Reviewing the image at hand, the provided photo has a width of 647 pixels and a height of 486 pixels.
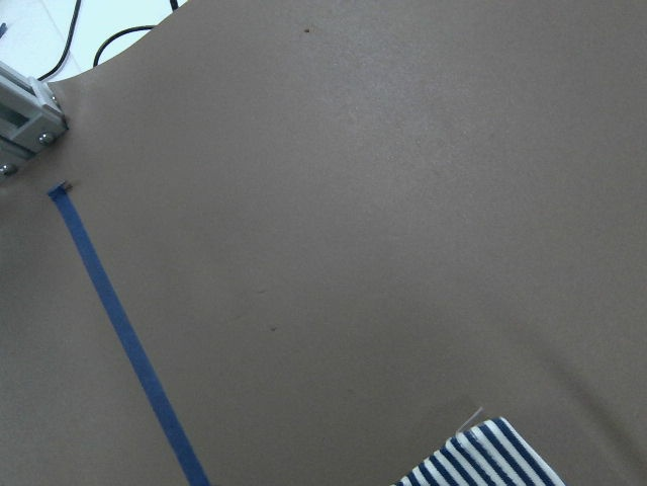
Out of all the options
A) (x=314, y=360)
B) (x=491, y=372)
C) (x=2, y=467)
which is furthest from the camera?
(x=2, y=467)

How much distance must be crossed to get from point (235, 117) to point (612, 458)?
256mm

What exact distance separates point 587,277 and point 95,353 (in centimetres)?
26.2

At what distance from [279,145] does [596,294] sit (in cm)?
18.0

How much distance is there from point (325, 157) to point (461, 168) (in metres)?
0.074

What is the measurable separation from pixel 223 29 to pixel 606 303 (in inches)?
10.52

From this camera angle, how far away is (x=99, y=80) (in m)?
0.313

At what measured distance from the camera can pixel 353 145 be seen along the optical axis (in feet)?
0.851

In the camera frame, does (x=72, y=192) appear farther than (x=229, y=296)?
Yes

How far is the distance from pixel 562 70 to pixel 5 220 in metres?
0.346

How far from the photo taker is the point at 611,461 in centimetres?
19.6

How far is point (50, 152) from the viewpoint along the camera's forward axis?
0.308 m

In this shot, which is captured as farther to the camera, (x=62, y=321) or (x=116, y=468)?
(x=62, y=321)

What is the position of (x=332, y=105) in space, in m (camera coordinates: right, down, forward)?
(0.004, -0.078, 0.268)

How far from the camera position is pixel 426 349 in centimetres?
22.5

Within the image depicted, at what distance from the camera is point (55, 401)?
266 millimetres

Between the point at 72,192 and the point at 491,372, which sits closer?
the point at 491,372

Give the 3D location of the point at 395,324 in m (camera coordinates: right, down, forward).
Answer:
(0.035, 0.041, 0.231)

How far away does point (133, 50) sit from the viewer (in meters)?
0.313

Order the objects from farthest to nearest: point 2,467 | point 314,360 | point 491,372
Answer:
point 2,467 > point 314,360 > point 491,372

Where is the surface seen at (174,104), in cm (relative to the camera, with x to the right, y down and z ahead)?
(-9.5, -8.6, 29.5)

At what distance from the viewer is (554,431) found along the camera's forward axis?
204mm

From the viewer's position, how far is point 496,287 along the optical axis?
0.224 m
